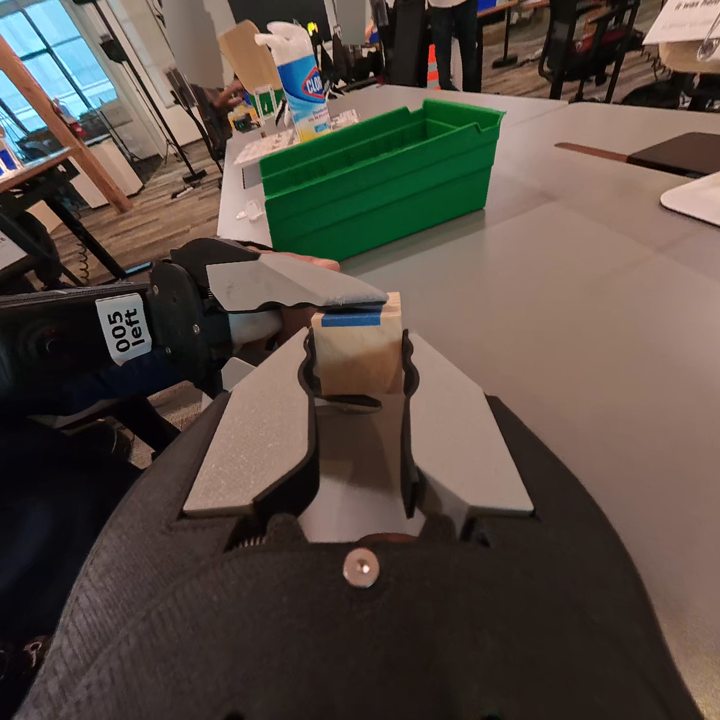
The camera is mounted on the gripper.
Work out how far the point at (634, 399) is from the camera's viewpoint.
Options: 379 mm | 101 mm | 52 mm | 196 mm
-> 196 mm
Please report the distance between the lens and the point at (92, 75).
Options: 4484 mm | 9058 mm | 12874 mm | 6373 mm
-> 4484 mm
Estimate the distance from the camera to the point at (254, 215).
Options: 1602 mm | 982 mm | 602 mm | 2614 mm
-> 602 mm
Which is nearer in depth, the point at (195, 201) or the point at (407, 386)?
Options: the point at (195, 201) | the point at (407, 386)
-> the point at (407, 386)
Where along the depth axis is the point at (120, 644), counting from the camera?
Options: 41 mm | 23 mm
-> 41 mm
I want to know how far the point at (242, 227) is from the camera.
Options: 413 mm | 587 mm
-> 587 mm
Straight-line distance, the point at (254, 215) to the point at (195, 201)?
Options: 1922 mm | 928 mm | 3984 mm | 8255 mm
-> 3984 mm
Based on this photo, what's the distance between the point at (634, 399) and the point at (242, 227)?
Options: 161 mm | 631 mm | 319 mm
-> 631 mm
